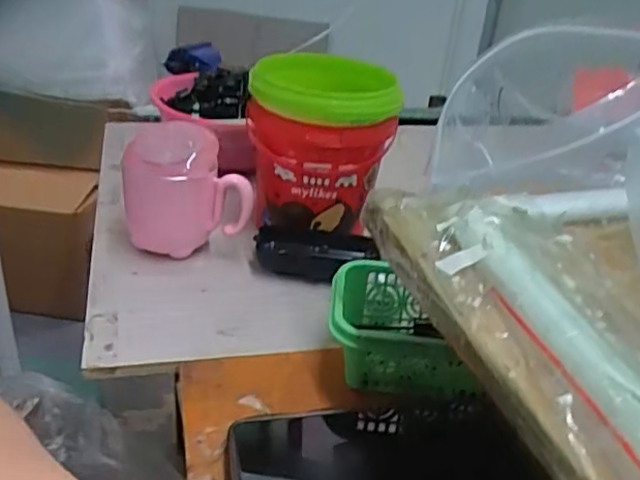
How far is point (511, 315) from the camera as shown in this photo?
10.93 inches

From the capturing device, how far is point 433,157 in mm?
476

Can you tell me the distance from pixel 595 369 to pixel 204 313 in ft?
1.08

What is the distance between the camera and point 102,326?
47.1cm

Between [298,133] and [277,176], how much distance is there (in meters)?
0.05

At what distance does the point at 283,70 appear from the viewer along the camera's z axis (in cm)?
57.7

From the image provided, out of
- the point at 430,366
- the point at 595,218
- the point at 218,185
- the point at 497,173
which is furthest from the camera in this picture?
the point at 218,185

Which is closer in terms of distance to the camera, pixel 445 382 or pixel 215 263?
pixel 445 382

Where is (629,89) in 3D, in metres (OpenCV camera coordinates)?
(0.210, -0.102, 0.433)

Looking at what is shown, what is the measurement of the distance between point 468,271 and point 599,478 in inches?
4.77

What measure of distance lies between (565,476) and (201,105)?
571 millimetres

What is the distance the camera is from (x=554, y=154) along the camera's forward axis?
1.439 ft

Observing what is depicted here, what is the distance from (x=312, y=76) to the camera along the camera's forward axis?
1.948 feet

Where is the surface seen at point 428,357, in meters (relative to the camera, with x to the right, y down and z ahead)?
(0.069, 0.075, 0.407)

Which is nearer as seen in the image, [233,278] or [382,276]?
[382,276]

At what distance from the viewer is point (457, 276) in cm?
30.8

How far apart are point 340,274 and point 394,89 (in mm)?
185

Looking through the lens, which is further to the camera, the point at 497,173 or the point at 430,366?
the point at 497,173

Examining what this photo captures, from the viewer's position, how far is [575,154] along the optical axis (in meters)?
0.44

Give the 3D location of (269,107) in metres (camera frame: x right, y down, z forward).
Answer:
(-0.042, -0.110, 0.530)

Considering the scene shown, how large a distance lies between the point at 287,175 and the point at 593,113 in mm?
245

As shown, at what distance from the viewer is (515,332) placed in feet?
0.88

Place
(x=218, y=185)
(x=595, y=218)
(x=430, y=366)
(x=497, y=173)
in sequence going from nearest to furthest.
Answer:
(x=595, y=218), (x=430, y=366), (x=497, y=173), (x=218, y=185)
